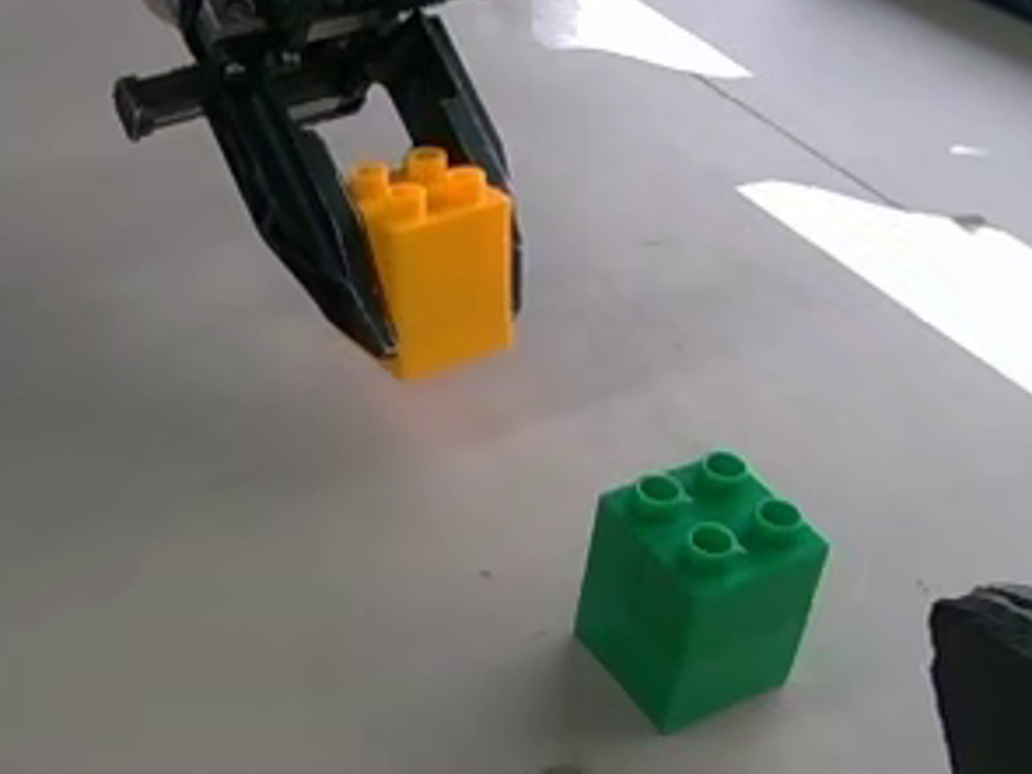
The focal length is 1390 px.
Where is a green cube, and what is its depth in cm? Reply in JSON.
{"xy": [701, 576], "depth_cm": 24.6}
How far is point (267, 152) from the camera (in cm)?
30.7
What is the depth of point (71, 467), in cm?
31.3
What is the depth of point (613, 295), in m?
0.38
